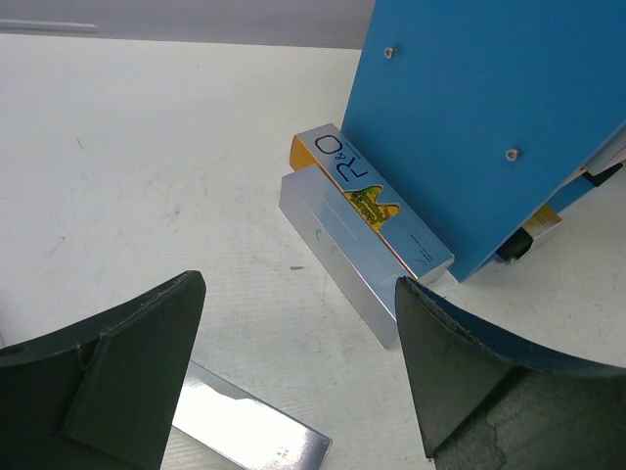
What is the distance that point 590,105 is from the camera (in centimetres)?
21.3

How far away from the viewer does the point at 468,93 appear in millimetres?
271

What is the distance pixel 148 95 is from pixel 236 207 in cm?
19.0

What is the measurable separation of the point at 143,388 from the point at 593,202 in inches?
20.69

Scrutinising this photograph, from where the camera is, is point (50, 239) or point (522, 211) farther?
point (50, 239)

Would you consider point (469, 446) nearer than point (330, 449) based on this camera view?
Yes

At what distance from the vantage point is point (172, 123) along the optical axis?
41.9 centimetres

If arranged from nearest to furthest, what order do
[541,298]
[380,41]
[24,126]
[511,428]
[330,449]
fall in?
[511,428], [330,449], [380,41], [541,298], [24,126]

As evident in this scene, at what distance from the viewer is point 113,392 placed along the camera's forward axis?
0.277ft

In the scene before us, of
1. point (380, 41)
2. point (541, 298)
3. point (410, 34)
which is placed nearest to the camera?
point (410, 34)

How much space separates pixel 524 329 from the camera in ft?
1.127

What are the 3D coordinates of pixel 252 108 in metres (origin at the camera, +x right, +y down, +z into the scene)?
(-0.068, -0.154, 0.453)

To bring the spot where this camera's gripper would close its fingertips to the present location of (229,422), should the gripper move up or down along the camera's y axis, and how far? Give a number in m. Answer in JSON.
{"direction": "down", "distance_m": 0.093}

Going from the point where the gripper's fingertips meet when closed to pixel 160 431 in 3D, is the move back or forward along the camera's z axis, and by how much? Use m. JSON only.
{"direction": "back", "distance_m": 0.038}

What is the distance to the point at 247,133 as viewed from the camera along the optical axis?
42.7 cm

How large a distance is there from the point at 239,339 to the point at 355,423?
107 millimetres

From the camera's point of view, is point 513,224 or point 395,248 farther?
point 395,248

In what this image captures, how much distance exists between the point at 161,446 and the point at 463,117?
276 mm

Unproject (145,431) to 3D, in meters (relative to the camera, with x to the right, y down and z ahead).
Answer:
(-0.044, 0.051, 0.100)

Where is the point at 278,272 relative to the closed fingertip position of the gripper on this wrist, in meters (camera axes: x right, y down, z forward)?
(-0.024, 0.012, 0.189)

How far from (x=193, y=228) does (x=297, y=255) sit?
0.322 ft

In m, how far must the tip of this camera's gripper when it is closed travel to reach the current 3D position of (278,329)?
0.171

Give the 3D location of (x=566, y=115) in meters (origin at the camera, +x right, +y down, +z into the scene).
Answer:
(0.151, -0.073, 0.225)

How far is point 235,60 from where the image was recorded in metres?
0.500

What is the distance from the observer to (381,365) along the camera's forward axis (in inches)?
12.04

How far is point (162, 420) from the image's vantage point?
112 millimetres

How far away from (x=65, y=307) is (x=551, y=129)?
0.364 m
